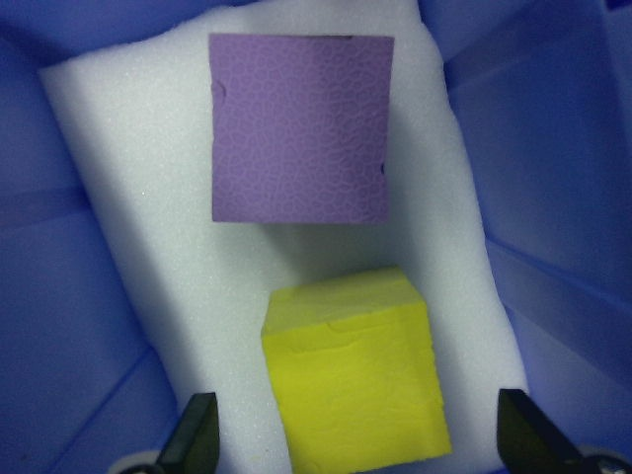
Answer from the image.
Q: Check whether the width of the purple block at (x=301, y=129) is under 11 cm. (Y/N)
A: Y
Q: How far into the scene is the yellow block at (x=355, y=379), counting from the camera? Roughly is fine.
A: 17 cm
